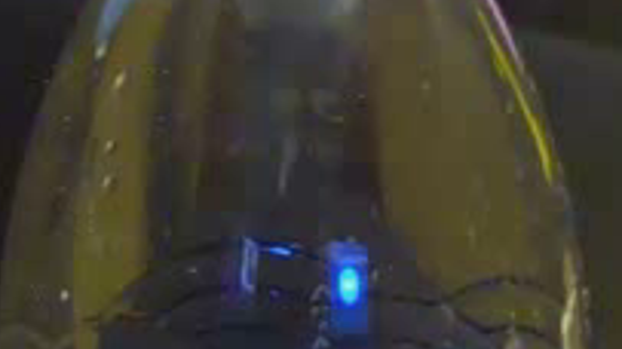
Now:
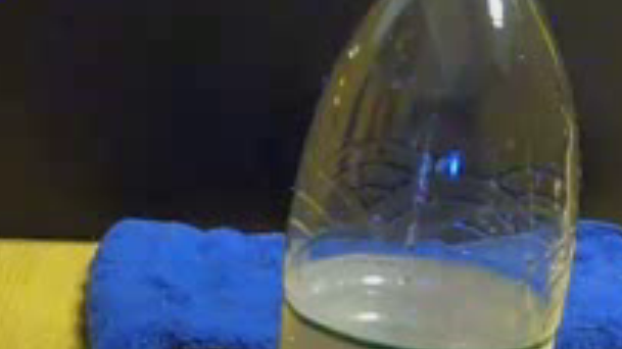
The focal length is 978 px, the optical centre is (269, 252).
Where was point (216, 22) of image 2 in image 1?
hidden
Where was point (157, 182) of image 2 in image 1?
out of view
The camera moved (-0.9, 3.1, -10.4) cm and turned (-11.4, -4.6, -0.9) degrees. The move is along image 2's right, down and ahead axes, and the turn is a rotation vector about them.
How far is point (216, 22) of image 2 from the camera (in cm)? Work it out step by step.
In image 1: hidden, so can't triangulate
Depth: about 47.6 cm
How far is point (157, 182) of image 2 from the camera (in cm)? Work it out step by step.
In image 1: out of view, so can't triangulate
Depth: about 51.8 cm
